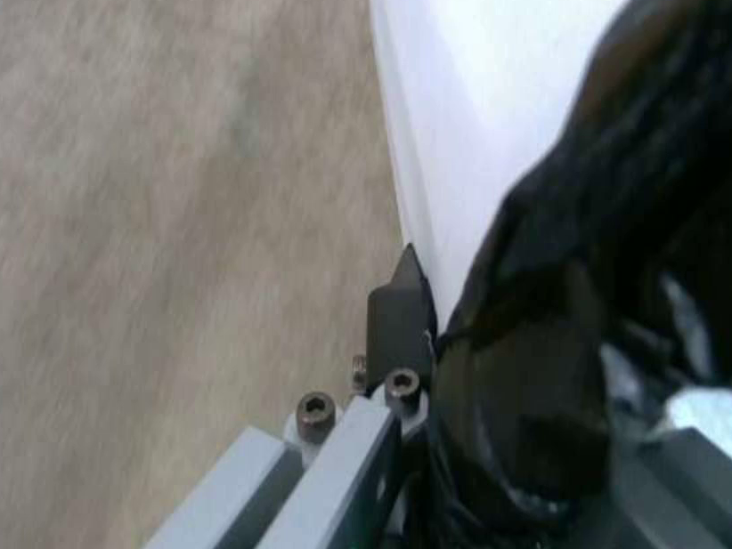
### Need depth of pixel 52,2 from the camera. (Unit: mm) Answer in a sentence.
That's 376mm.

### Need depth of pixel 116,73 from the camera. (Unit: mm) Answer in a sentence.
That's 388mm.

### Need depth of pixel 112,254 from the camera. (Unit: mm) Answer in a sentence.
That's 370mm.

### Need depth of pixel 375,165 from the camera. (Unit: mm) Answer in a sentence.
That's 473mm.

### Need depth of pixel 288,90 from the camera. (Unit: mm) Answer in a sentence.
That's 446mm.

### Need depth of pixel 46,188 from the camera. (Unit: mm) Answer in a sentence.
That's 358mm.

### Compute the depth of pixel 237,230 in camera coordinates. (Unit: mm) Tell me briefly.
Maybe 410mm.

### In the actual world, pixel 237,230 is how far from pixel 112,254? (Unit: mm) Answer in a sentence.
I get 101mm.

